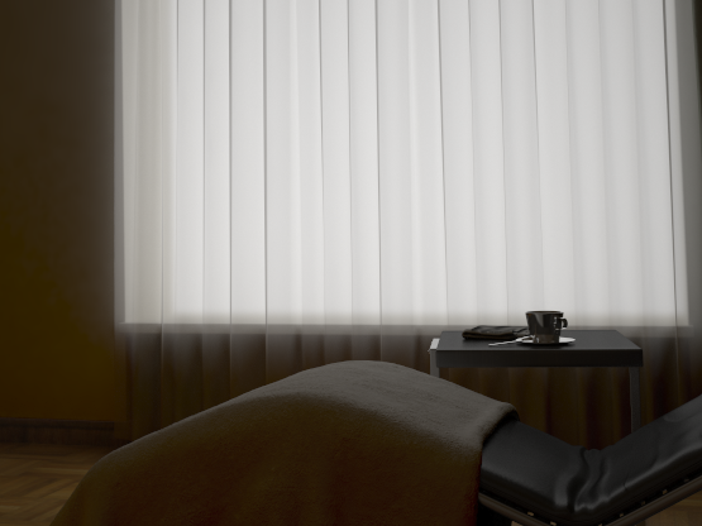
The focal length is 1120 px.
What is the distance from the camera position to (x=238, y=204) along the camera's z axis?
411 cm

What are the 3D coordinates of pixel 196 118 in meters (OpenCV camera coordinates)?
(-0.58, -0.55, 4.18)

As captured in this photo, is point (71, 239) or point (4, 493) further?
point (71, 239)

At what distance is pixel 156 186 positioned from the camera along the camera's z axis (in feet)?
13.9

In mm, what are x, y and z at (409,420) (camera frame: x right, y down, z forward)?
(109, 295, 2159)

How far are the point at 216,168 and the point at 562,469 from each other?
220 cm

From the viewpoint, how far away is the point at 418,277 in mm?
3997

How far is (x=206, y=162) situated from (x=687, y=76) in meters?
1.72

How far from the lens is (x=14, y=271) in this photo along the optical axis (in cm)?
448

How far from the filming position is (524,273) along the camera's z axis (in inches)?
152

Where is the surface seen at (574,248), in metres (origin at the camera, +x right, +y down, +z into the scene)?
(0.75, -0.05, 3.80)

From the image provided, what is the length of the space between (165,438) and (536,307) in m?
1.90

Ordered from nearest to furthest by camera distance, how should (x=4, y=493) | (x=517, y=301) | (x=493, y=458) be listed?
(x=493, y=458) < (x=4, y=493) < (x=517, y=301)

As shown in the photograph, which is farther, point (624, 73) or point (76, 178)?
point (76, 178)

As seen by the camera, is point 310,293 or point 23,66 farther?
point 23,66

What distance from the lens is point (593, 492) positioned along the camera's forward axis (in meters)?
2.15

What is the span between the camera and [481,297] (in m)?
3.88

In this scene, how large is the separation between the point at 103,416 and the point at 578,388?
183 cm

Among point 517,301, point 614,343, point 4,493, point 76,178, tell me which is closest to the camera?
point 614,343

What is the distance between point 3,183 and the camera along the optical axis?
4.48 meters

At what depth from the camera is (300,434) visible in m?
2.14

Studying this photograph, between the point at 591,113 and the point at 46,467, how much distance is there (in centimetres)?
228

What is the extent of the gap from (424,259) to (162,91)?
119cm
